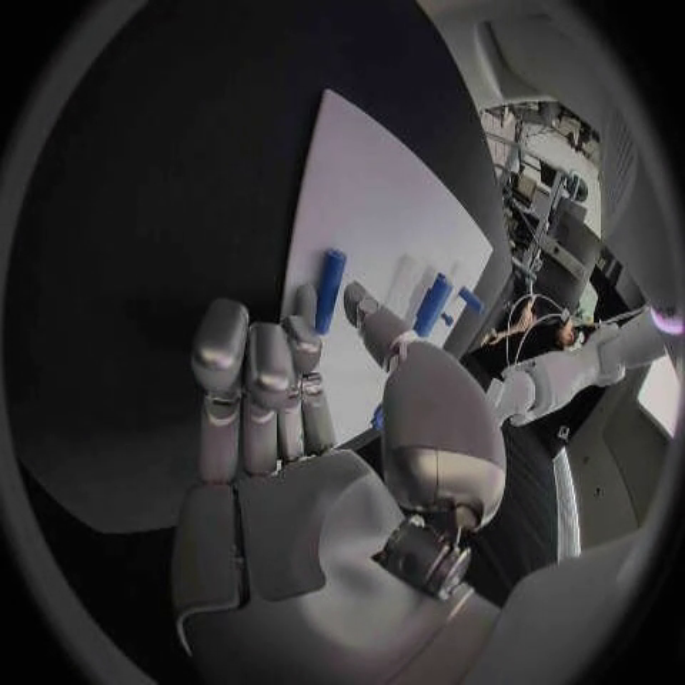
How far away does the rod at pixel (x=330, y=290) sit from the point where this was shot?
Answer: about 0.137 m
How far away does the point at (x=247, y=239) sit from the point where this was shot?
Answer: about 0.102 m
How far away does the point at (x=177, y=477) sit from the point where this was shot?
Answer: about 0.174 m
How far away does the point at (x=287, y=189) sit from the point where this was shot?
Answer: about 0.097 m
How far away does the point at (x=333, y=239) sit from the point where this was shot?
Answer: about 0.127 m
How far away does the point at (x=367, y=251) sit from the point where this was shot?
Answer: about 0.149 m
